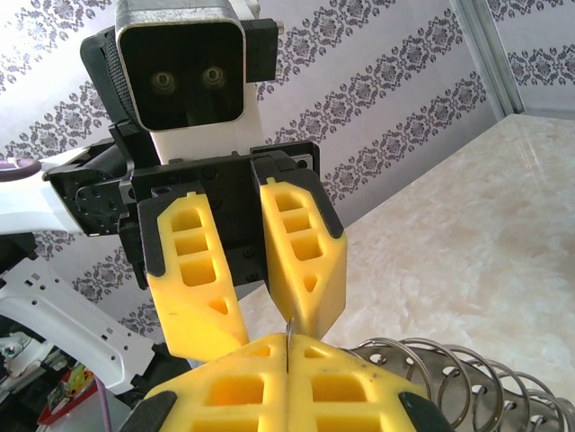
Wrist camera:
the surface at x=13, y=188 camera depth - 28.1 centimeters
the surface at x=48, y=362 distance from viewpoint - 117.9 centimeters
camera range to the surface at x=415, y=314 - 45.9 centimeters
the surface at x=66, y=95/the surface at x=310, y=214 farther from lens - The surface at x=66, y=95
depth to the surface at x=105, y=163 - 25.2 centimeters
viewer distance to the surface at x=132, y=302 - 78.9 centimeters
